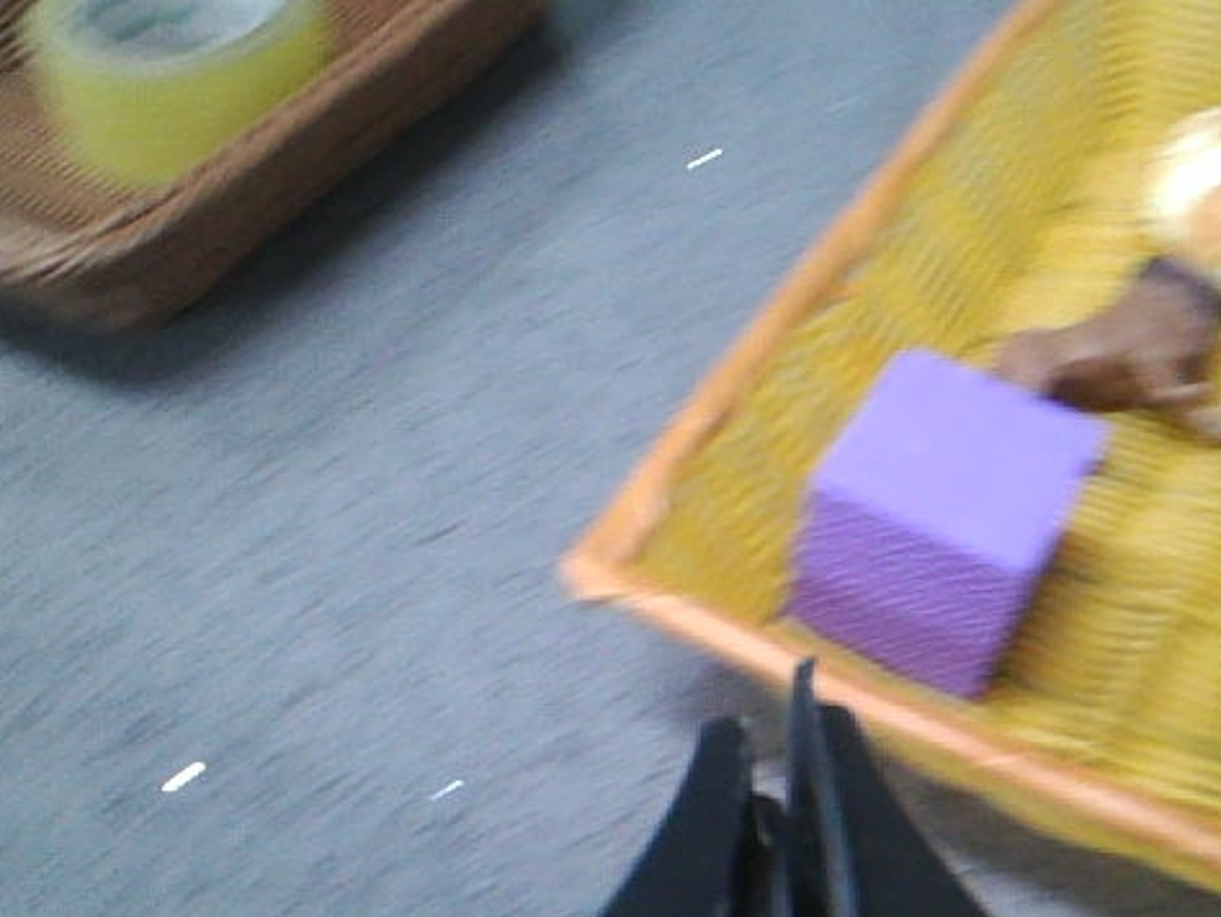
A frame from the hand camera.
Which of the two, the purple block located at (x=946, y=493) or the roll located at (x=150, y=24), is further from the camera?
the roll

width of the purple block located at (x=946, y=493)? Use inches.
2.4in

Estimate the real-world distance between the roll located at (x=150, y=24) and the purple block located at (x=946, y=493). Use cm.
42.4cm

